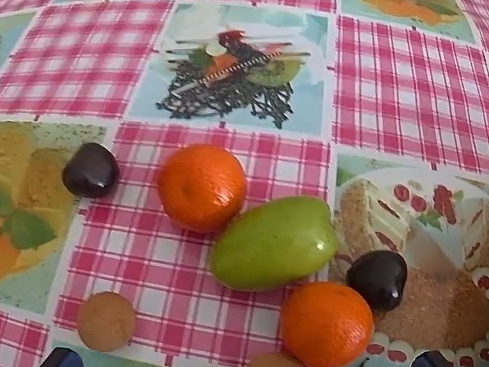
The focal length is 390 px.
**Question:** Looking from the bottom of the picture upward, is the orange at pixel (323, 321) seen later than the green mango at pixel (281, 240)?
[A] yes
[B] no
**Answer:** B

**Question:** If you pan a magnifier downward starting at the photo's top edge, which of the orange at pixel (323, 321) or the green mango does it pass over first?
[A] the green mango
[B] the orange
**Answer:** A

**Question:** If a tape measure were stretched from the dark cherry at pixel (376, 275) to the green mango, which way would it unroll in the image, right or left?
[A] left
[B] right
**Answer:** A

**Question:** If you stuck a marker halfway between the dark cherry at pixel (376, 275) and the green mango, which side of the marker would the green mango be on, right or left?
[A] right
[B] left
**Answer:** B

